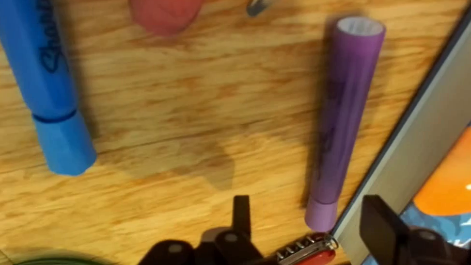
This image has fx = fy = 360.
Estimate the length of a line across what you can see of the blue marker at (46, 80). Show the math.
Actual span ≈ 1.6 cm
Edges: (20, 91), (69, 72)
Apparent span = √((69 - 20)² + (91 - 72)²) = 53 px
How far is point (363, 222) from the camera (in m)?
0.16
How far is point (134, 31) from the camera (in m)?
0.12
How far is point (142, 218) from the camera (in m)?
0.18
